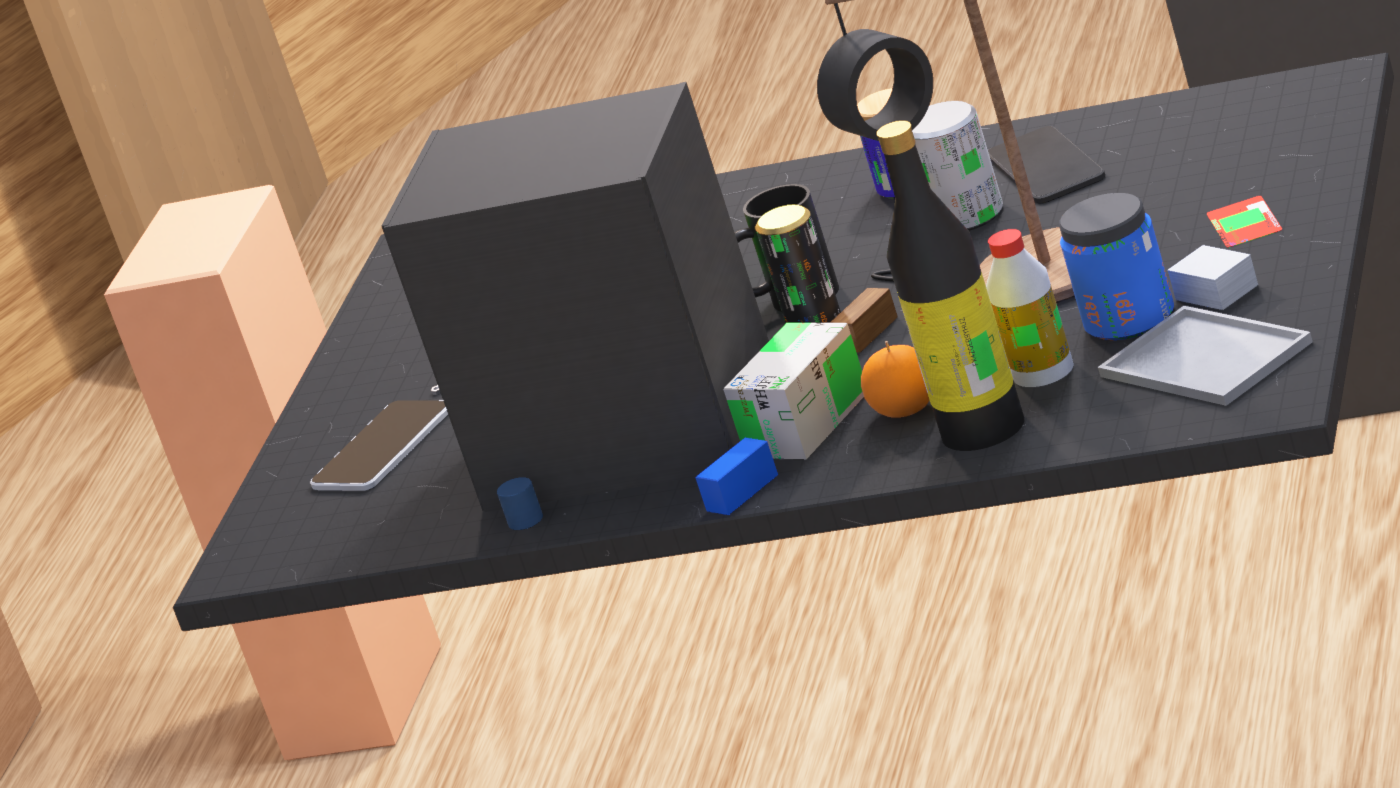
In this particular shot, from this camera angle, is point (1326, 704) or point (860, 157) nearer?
point (860, 157)

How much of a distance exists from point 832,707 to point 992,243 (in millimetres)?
1389

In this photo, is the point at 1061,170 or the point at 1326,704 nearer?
the point at 1061,170

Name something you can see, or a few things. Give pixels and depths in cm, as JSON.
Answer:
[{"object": "cylinder", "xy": [519, 503], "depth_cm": 418.4}, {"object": "bottle", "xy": [1026, 313], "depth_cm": 411.8}]

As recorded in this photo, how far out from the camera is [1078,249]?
13.620ft

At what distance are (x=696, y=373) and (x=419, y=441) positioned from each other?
39.2 cm

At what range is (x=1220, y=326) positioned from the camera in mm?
4145

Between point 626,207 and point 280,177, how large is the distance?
3.10 meters

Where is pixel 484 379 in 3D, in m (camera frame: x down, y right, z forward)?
(-0.013, -0.195, 4.180)

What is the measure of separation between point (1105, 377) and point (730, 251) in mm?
379

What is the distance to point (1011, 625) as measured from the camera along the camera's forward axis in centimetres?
545.1

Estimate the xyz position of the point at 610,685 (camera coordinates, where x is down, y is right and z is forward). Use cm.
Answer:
(35.3, -10.8, 560.3)

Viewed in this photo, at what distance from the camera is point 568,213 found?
4.08 metres

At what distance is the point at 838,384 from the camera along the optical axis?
4197 millimetres

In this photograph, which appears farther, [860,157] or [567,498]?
[860,157]

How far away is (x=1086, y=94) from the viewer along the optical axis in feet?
22.15

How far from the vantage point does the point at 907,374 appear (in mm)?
4138

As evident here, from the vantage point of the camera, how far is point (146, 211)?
21.728 feet
